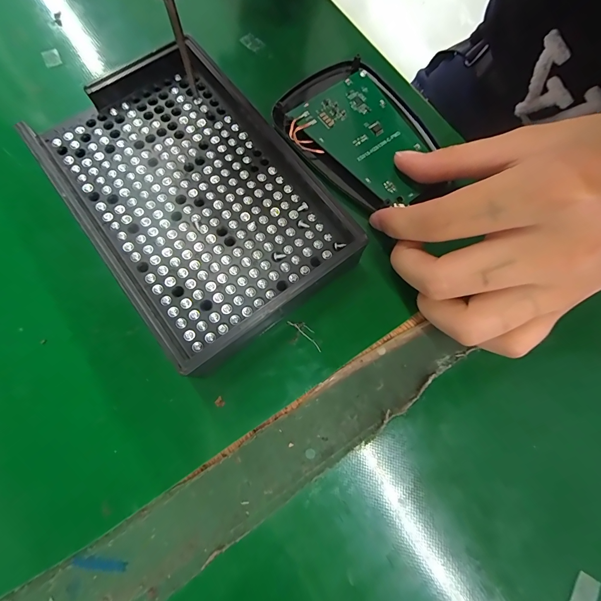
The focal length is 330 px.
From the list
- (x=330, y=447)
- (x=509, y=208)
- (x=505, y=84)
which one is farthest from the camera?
(x=505, y=84)

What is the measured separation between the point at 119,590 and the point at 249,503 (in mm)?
54

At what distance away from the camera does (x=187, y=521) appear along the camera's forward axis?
12.5 centimetres

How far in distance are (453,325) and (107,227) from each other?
149 mm

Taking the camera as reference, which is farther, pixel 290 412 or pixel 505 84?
pixel 505 84

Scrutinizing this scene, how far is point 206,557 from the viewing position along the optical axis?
122mm

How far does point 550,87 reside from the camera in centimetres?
21.7

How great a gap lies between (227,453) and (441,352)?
0.101m

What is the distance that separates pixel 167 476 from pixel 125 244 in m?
0.097

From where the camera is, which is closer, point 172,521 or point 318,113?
point 172,521

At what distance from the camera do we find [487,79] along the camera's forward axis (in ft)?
0.964

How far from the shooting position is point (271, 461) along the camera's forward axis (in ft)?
0.432

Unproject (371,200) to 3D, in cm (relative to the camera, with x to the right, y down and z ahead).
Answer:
(3.4, -4.9, 15.9)

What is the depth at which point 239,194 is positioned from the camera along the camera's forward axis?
0.148 metres

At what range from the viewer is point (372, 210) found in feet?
0.521

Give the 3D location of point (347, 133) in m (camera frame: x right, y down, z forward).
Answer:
(0.024, -0.085, 0.167)

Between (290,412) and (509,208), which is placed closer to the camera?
(509,208)

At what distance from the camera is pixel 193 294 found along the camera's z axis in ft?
0.443

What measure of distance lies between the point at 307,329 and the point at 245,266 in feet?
0.128

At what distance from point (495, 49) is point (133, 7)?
11.23 inches

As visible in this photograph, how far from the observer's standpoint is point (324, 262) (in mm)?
141

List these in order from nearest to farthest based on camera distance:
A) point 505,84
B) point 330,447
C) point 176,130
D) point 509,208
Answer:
point 509,208, point 330,447, point 176,130, point 505,84

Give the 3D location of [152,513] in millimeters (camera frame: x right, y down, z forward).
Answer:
(-57, 82, 126)
